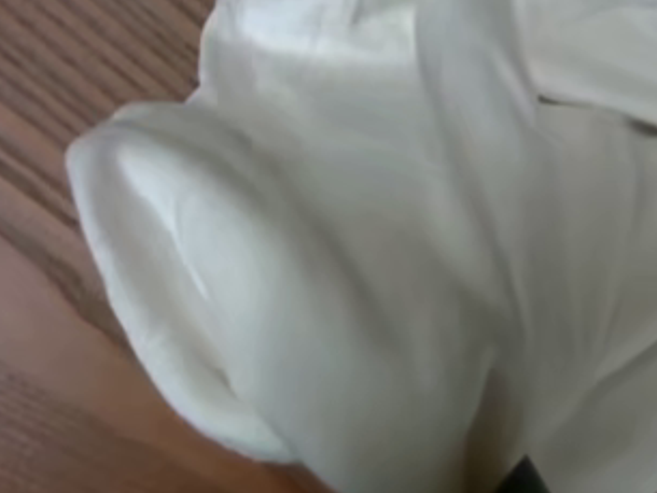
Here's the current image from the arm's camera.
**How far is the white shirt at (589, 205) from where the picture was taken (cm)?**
23.0

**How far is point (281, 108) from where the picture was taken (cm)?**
22.9

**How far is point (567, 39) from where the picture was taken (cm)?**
22.4

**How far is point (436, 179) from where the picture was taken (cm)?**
22.1

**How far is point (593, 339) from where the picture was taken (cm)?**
23.2

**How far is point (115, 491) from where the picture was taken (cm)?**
27.6

